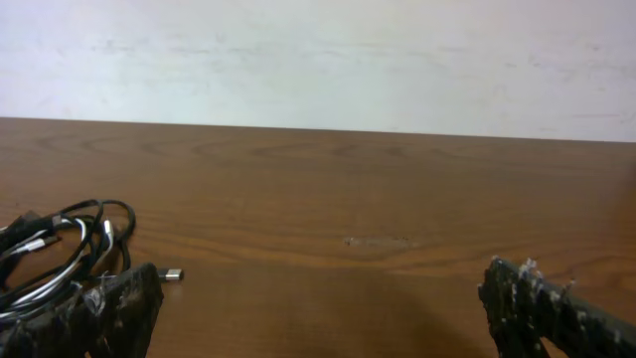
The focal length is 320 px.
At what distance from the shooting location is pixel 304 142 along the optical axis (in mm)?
565

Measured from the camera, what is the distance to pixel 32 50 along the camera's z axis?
1.935 feet

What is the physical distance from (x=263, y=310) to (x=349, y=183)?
0.734 ft

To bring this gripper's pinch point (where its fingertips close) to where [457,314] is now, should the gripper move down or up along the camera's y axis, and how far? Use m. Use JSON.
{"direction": "down", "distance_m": 0.083}

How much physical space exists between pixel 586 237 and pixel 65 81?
863 mm

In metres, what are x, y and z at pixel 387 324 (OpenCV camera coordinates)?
(0.060, 0.123, 0.268)

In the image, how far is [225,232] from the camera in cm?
36.5

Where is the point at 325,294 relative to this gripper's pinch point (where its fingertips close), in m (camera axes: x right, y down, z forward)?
(0.010, 0.072, 0.199)

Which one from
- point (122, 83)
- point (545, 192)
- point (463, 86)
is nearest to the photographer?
point (545, 192)

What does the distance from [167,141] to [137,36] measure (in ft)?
0.62

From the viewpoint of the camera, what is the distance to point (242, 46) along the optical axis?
1.805ft

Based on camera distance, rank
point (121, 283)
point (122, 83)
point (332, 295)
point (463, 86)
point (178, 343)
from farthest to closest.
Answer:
point (122, 83) → point (463, 86) → point (332, 295) → point (178, 343) → point (121, 283)

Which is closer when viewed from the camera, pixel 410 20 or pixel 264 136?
pixel 410 20

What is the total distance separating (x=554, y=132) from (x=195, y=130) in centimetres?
65.9

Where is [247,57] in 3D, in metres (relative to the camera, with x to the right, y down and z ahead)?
(-0.117, -0.209, 0.559)

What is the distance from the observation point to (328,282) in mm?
305

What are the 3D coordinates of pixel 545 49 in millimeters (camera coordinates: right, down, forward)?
(368, -205, 510)

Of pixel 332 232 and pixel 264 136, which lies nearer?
pixel 332 232

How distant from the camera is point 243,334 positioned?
260 millimetres

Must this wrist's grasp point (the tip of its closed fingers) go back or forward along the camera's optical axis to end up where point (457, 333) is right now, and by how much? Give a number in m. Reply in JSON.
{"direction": "forward", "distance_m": 0.165}

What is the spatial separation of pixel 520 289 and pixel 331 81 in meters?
0.53

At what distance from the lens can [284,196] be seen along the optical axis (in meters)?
0.43

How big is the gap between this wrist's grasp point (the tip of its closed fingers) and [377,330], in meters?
0.20

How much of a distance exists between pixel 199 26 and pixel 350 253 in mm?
455

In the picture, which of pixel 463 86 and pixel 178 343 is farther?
pixel 463 86

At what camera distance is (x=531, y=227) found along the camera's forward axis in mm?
372

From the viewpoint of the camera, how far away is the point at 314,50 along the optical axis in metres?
0.54
